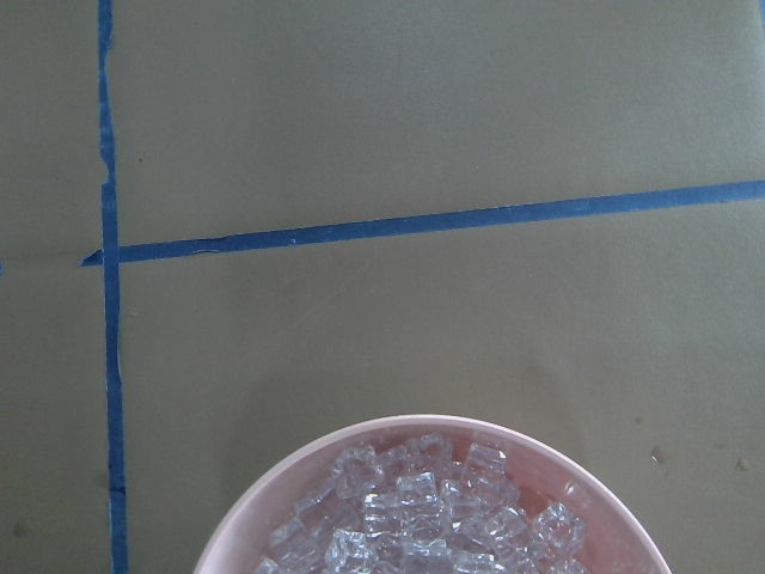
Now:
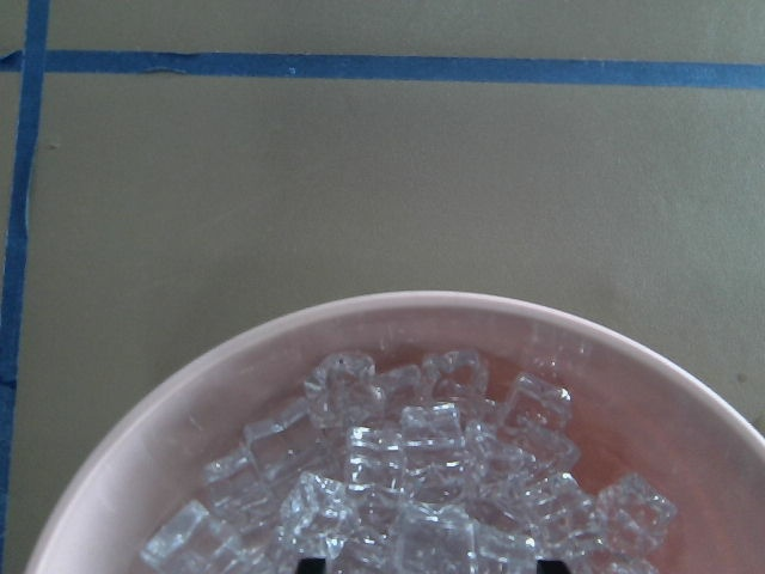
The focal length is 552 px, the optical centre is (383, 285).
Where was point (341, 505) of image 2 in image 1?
[364, 548]
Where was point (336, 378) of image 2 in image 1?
[349, 464]
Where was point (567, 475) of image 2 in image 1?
[511, 509]
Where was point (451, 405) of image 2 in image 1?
[428, 473]
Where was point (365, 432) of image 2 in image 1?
[374, 497]
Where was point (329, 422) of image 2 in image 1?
[349, 494]
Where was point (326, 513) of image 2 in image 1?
[355, 555]
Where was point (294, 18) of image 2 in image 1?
[290, 203]
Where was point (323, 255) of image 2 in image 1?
[331, 368]
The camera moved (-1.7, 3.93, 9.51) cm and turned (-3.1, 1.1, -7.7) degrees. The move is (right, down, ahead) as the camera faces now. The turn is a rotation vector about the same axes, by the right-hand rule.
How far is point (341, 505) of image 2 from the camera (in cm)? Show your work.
Same point in image 1: (364, 548)
Lens distortion: small
With the camera's turn undone = (364, 548) rotated by (3.1, -1.1, 7.7) degrees = (322, 507)
Shift in x = 322 - 341 = -19 px
Pixels from centre = 322 - 383 = -61 px
Depth = (focal length * move right - pixels from centre * move ahead) / shift = (552 * (-1.7) - (-61) * 9.51) / (-19) = (-938.4 - (-580.11)) / (-19) = -358.29 / (-19) = 18.9 cm
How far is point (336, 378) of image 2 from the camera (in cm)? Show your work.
Same point in image 1: (349, 464)
Lens distortion: small
With the camera's turn undone = (349, 464) rotated by (3.1, -1.1, 7.7) degrees = (318, 425)
Shift in y = 425 - 378 = 47 px
Pixels from centre = 425 - 285 = 140 px
Depth = (focal length * move down - pixels from centre * move ahead) / shift = (552 * 3.93 - 140 * 9.51) / 47 = (2169.36 - 1331.4) / 47 = 837.96 / 47 = 17.8 cm
